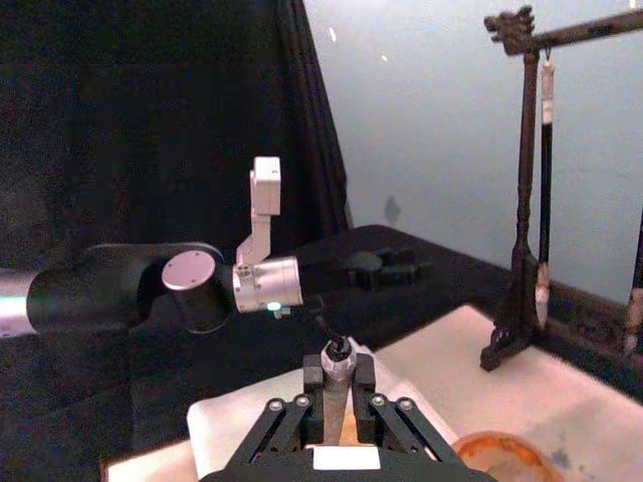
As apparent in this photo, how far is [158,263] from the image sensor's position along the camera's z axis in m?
0.463

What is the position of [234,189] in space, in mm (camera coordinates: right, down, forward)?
(-206, -127, 964)

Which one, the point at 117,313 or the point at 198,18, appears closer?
the point at 117,313

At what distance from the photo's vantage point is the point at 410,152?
0.803 metres

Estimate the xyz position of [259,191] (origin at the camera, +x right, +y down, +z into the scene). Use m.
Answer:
(-0.053, -0.045, 0.352)

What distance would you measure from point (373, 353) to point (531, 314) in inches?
7.76

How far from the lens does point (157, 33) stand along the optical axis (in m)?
0.815

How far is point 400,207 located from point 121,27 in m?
0.685

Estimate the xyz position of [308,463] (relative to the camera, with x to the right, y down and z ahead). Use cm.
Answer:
(-0.2, 5.4, 9.5)

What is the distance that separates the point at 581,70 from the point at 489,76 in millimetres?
135

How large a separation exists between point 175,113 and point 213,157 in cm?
12.3

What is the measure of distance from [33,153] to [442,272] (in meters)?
0.783

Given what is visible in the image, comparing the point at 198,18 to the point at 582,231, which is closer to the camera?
the point at 582,231

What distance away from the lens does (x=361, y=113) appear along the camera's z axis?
2.990 feet

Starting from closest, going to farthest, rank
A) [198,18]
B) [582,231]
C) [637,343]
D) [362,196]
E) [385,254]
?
[637,343], [385,254], [582,231], [198,18], [362,196]

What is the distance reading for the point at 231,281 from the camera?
1.434ft

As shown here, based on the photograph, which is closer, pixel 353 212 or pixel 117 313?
pixel 117 313

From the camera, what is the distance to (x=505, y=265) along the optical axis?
26.40 inches

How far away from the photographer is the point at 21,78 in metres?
0.710

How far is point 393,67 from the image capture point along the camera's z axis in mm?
766

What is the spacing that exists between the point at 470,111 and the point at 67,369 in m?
0.925

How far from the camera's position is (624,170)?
18.26 inches

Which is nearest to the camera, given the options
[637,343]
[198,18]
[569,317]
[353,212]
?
[637,343]
